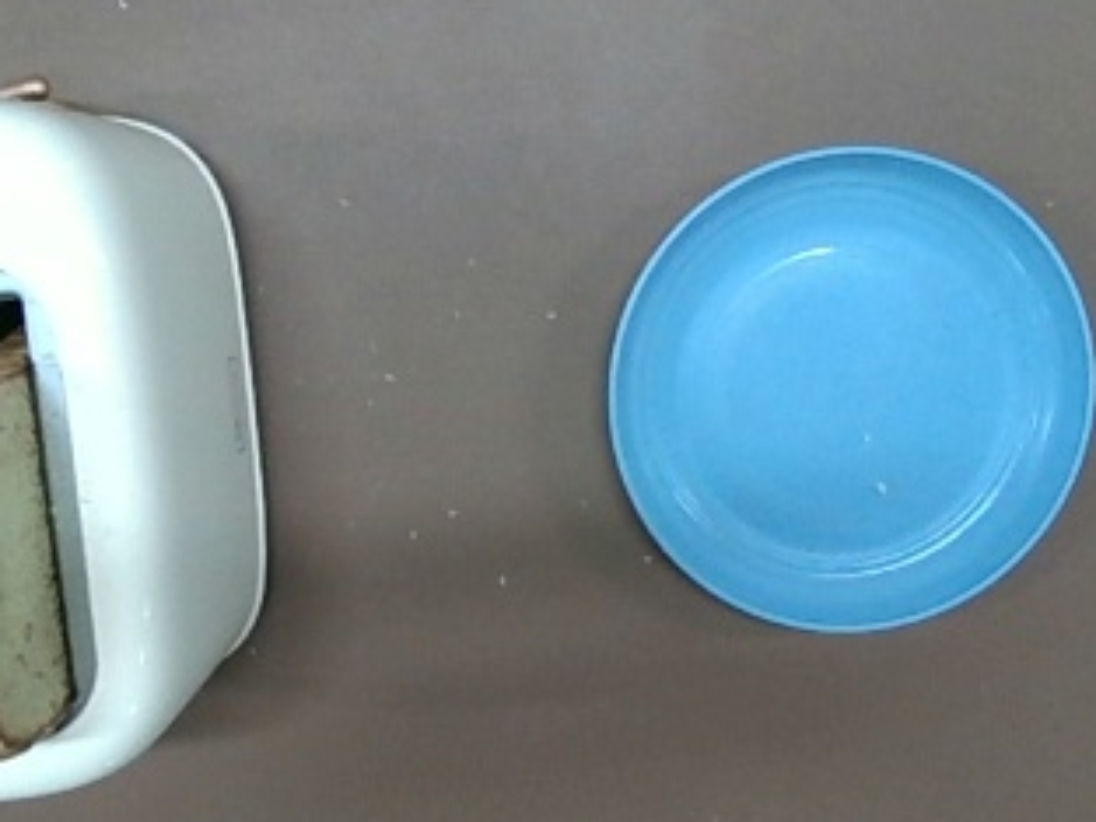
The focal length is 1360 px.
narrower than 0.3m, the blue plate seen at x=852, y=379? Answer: yes
